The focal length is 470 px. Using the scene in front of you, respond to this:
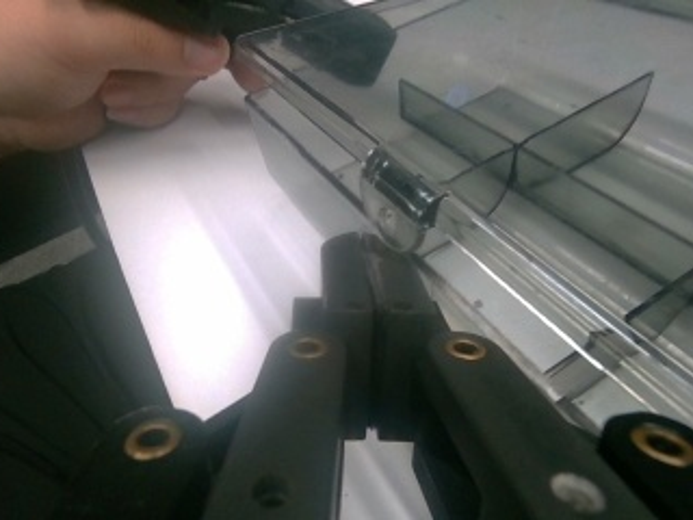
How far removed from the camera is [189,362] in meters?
0.14

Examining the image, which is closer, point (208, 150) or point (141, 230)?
point (141, 230)

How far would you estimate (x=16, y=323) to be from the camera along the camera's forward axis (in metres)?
0.26

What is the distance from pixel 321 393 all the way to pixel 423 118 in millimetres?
138

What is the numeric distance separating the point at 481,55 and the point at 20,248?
1417 millimetres

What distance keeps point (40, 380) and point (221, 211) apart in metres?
0.15

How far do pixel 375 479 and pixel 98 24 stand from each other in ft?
0.60

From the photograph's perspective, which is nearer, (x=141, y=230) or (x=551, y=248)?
(x=551, y=248)

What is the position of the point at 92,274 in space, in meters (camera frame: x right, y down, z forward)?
(-0.159, 0.009, 0.282)

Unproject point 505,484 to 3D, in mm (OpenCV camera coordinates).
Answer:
(17, 24, 50)

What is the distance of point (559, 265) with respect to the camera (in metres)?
0.14

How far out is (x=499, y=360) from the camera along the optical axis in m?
0.07

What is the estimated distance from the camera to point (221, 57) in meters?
0.19

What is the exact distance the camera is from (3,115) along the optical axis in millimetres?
206

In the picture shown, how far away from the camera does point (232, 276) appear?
6.26 inches

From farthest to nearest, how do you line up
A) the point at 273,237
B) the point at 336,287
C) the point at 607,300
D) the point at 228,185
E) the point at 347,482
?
the point at 228,185, the point at 273,237, the point at 607,300, the point at 347,482, the point at 336,287

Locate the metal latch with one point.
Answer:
(399, 204)

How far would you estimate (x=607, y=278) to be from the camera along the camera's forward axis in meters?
0.14
